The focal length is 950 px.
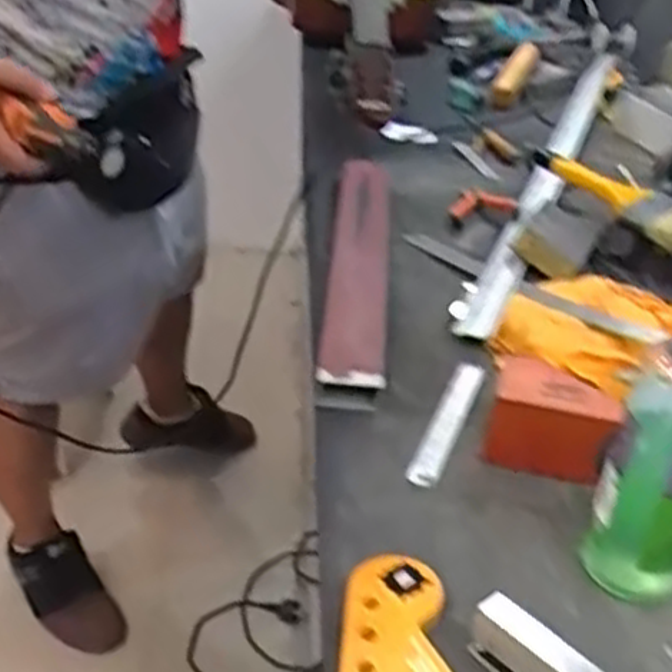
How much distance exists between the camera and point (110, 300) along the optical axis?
1.230 m

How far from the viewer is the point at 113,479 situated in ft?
5.931

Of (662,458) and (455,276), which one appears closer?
(662,458)

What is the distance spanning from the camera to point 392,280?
0.936 metres

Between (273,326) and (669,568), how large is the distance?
133.7 cm

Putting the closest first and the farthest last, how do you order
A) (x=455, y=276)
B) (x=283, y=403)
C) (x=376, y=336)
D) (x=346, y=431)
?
1. (x=346, y=431)
2. (x=376, y=336)
3. (x=455, y=276)
4. (x=283, y=403)

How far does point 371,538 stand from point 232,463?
4.192 ft

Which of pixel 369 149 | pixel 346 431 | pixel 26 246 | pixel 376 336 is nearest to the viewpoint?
pixel 346 431

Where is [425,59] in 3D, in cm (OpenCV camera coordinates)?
(15.6, -48.0, 167.7)

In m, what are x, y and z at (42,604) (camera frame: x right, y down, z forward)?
(-0.452, 0.413, 1.466)

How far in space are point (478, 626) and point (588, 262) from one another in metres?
0.544

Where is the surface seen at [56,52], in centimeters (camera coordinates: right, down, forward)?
(-27.8, -28.2, 97.9)

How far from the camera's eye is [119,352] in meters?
1.286

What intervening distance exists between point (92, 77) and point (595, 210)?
23.36 inches

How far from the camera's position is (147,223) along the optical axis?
120.7 centimetres

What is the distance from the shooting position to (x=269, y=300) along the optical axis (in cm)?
184.3

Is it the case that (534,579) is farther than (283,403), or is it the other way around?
(283,403)

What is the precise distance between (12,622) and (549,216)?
1.022 metres

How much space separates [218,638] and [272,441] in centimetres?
51.2

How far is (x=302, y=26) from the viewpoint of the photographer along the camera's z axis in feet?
5.570

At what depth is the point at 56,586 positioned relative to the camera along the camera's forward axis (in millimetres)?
1474

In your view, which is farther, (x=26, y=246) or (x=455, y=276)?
(x=26, y=246)

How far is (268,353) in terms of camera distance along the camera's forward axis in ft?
6.101
